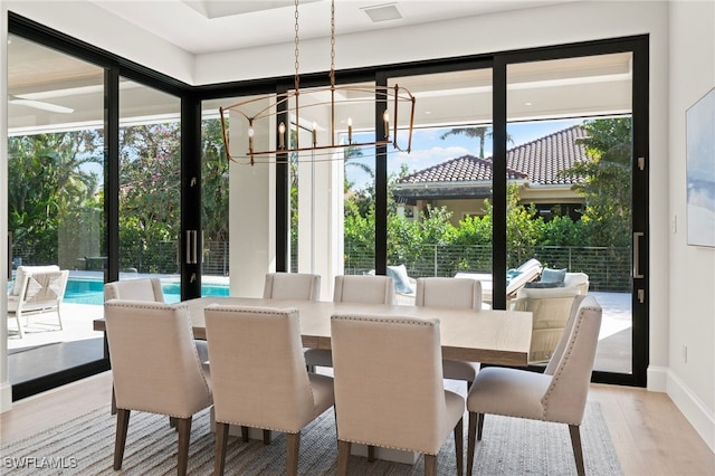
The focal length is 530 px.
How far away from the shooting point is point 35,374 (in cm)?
377

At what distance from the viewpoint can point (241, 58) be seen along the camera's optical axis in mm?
5086

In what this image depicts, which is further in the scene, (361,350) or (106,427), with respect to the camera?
(106,427)

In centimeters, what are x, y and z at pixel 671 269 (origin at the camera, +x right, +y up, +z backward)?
(225, -23, -377)

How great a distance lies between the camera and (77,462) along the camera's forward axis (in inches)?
105

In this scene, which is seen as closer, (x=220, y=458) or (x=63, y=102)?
(x=220, y=458)

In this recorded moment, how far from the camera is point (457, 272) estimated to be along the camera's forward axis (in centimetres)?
448

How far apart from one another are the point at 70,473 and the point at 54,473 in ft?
0.26

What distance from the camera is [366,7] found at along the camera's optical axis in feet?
13.6

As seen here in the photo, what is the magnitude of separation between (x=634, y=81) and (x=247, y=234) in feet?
11.9

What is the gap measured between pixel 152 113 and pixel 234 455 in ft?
11.3

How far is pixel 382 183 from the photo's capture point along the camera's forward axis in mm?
4699

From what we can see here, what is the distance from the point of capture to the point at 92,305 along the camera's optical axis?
4.27 metres

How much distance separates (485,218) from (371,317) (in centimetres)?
263

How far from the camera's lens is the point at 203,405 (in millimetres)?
2506

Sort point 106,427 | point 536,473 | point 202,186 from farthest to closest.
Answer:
point 202,186, point 106,427, point 536,473

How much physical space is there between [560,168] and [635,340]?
4.69ft

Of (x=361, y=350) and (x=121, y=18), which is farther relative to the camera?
(x=121, y=18)

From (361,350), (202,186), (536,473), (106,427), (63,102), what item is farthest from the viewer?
(202,186)

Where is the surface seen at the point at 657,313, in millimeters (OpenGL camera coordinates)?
(2206, -554, -3883)

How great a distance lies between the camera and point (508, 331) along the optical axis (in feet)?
8.40

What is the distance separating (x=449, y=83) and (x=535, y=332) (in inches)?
86.1

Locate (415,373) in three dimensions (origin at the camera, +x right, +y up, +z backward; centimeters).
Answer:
(22, -51, -200)
